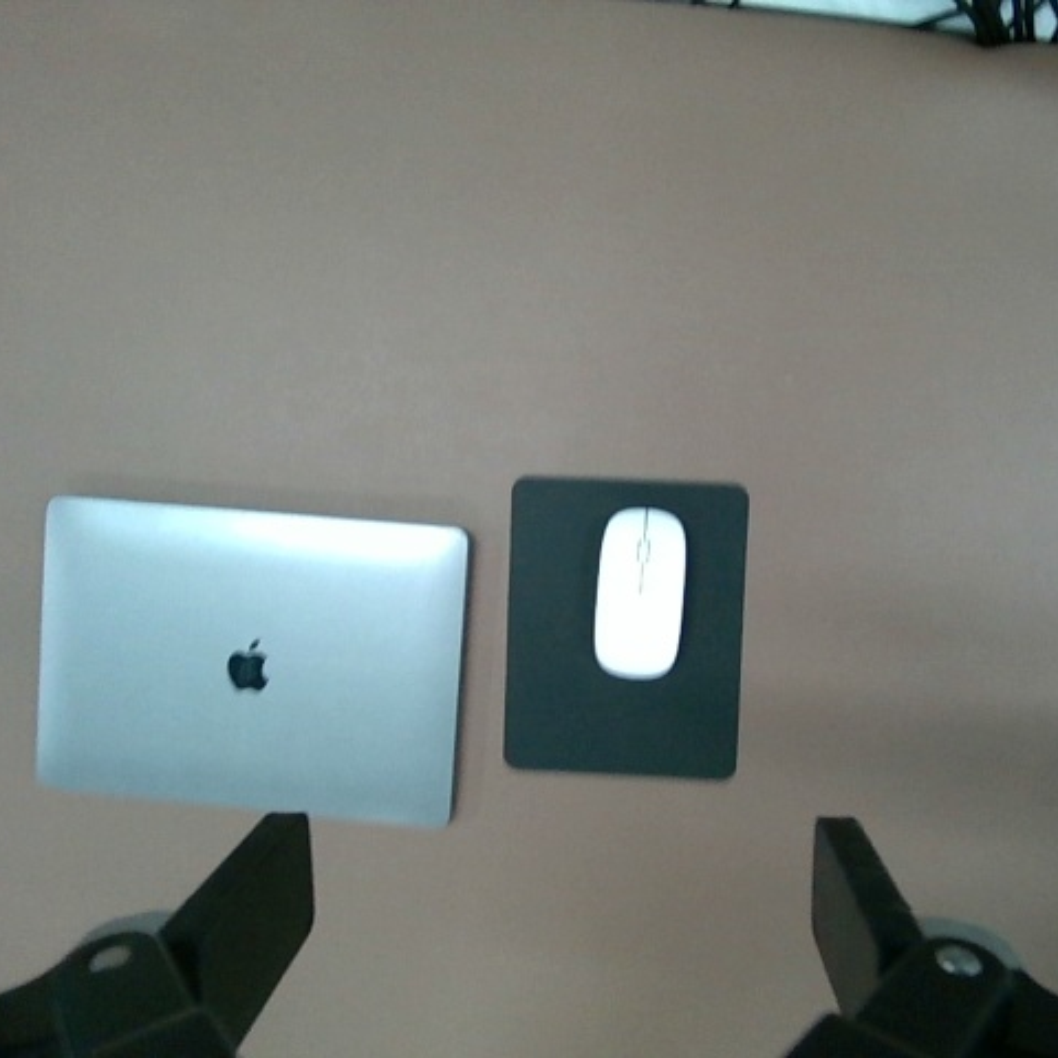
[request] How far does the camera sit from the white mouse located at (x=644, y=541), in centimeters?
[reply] I'd say 58.6 cm.
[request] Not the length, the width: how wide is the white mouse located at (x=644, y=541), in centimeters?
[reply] I'd say 5.7 cm.
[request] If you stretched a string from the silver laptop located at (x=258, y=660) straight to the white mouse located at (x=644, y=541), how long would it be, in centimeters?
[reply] Straight line: 28.7 cm.
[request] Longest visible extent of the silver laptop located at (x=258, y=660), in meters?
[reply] That's around 0.307 m.
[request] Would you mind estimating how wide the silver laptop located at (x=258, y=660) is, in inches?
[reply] Just about 8.4 in.
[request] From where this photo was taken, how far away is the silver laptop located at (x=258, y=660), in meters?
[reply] That's 0.606 m.
